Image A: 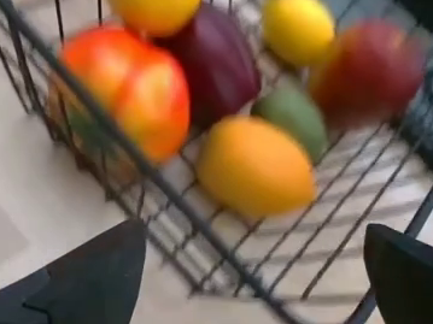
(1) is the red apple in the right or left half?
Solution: right
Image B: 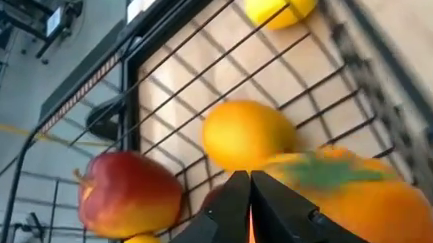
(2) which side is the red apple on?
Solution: left
